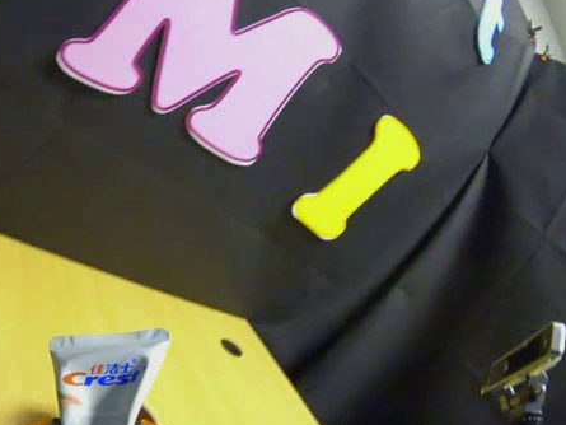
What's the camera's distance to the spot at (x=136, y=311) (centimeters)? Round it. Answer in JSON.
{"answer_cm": 64}

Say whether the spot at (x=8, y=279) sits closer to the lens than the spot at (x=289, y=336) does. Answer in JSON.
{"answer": true}

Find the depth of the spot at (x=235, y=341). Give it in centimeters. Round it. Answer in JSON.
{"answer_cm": 81}

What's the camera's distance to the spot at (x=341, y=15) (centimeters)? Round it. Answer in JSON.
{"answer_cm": 61}

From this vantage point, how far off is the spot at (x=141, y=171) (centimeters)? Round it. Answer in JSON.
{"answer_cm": 59}

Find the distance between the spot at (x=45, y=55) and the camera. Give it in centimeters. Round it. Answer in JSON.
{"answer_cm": 42}

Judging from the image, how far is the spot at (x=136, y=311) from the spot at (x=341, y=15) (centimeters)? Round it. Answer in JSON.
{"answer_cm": 67}

